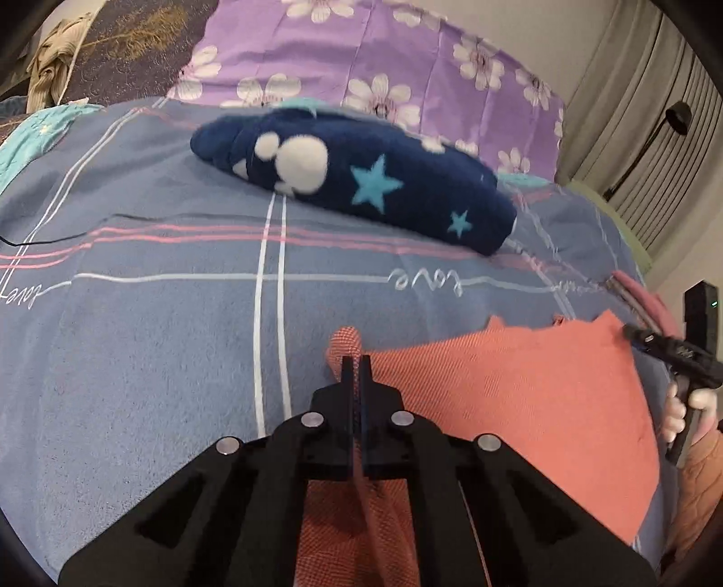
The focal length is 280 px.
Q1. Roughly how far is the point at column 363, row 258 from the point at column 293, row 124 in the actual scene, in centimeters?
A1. about 18.8 centimeters

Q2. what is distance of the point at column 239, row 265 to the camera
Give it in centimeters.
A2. about 16.5 centimeters

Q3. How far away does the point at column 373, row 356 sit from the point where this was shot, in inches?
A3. about 5.6 inches

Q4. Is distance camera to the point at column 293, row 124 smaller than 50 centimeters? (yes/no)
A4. yes

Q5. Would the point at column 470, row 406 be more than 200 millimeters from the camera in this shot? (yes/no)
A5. no

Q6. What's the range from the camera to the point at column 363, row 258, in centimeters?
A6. about 20.5 centimeters

